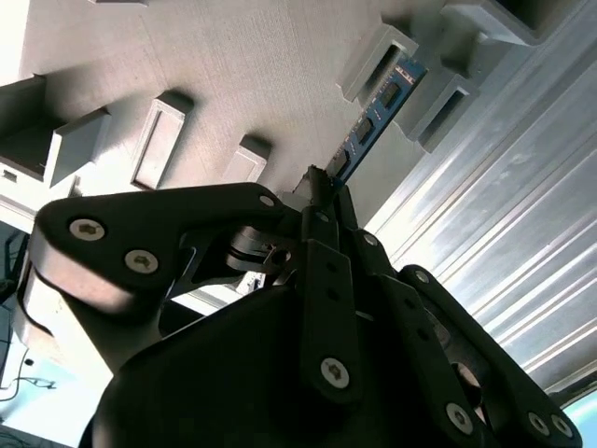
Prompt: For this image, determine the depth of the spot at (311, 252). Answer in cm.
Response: About 9.8 cm from the camera.

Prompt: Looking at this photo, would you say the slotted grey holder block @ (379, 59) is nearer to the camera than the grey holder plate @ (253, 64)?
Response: yes

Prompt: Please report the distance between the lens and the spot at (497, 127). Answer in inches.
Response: 7.8 in, roughly.

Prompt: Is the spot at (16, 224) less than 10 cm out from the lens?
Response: no

